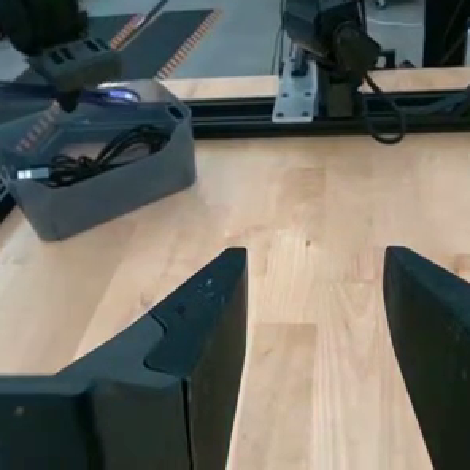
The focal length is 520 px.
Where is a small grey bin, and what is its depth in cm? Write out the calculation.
Pixel: (64, 210)
Endpoints: (10, 190), (190, 121)
Size in pixels = √((190 − 10)² + (190 − 121)²) = 193 px
Physical size ≈ 18.2 cm
Depth = focal length × physical size / size in pixels = 520 × 18.2 / 193 = 49.0 cm
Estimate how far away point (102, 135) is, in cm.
60.4
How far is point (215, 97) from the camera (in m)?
0.729
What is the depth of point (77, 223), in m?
0.516
